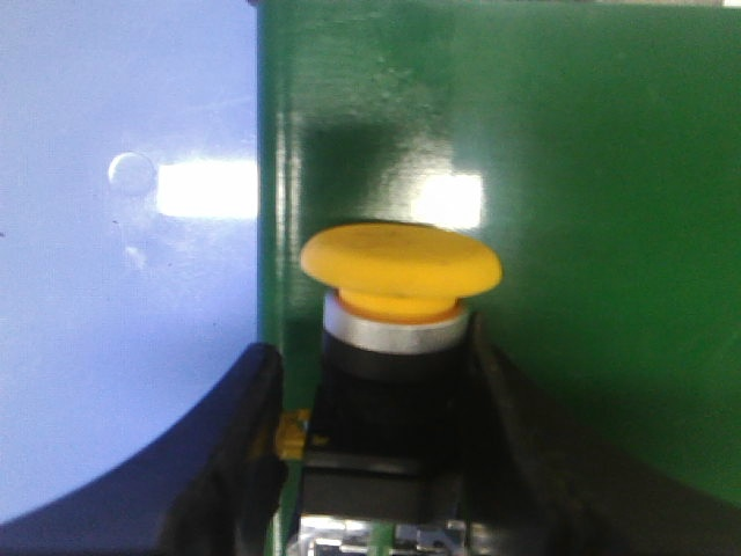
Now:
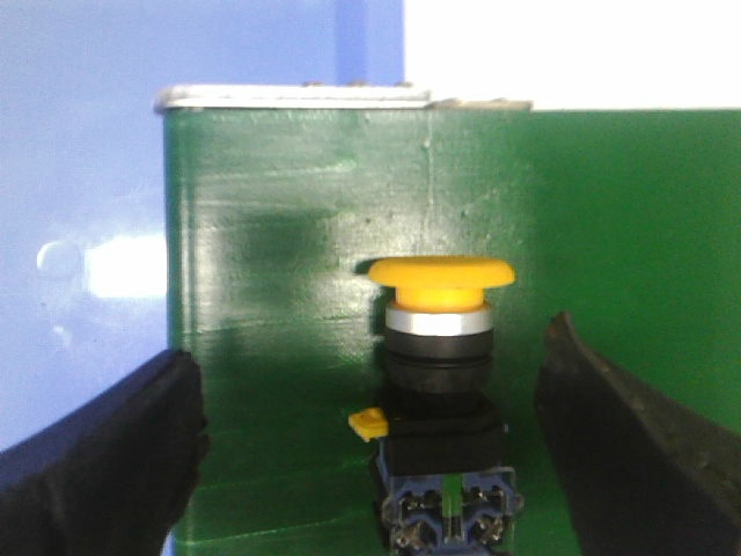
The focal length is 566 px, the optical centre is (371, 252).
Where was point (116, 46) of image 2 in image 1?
out of view
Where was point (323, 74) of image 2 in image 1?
out of view
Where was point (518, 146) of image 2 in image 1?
[699, 54]
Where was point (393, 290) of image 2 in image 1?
moved
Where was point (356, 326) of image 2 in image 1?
hidden
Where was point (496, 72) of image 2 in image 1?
out of view
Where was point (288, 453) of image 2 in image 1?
hidden
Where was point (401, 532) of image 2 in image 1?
moved
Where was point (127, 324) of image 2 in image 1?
[204, 249]
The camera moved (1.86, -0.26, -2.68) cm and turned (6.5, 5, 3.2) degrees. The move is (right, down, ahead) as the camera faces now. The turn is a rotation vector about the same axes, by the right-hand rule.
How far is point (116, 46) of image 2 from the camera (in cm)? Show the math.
Match in image 1: out of view, so can't triangulate
Depth by eye ≈ 22.3 cm
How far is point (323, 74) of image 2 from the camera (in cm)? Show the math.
Match in image 1: out of view, so can't triangulate
Depth by eye ≈ 23.3 cm
